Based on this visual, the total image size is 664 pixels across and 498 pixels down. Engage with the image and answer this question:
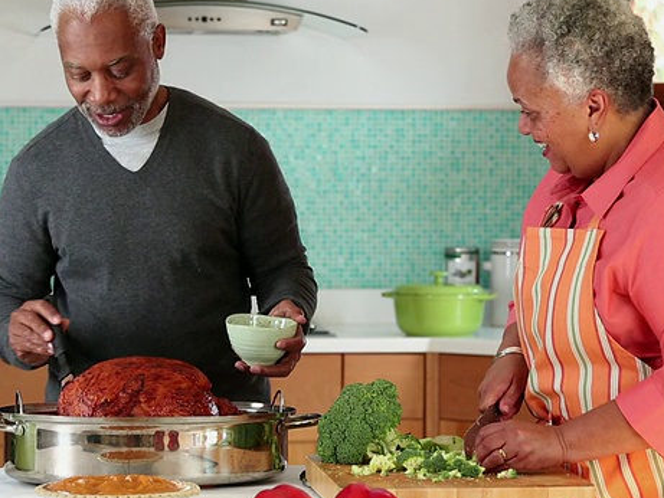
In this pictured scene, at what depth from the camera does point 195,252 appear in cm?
258

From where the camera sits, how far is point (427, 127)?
15.2 feet

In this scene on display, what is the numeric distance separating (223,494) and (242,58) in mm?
2715

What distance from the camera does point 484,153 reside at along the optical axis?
4.66m

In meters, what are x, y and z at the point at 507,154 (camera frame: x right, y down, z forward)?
(0.58, -0.31, 4.65)

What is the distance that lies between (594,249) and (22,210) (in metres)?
1.14

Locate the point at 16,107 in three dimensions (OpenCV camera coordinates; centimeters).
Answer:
(-101, -46, 449)

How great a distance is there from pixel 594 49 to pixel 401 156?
8.82 feet

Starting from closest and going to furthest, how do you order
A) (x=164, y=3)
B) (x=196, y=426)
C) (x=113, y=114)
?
(x=196, y=426) → (x=113, y=114) → (x=164, y=3)

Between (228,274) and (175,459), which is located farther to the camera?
(228,274)

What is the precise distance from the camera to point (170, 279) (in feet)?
8.48

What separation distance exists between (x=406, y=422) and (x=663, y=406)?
2248 millimetres

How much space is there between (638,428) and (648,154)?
387 millimetres

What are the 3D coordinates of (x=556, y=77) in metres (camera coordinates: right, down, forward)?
(0.31, -0.24, 1.96)

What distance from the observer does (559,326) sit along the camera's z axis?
2007 millimetres

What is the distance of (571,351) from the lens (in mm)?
2011

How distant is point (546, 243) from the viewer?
2054mm

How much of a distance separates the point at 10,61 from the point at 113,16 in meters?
2.21

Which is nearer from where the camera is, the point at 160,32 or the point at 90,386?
the point at 90,386

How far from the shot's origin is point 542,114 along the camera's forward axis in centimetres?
200

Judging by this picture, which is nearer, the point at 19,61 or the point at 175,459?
the point at 175,459

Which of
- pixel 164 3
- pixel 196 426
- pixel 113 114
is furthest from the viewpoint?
pixel 164 3

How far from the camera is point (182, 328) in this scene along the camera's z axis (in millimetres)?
2606
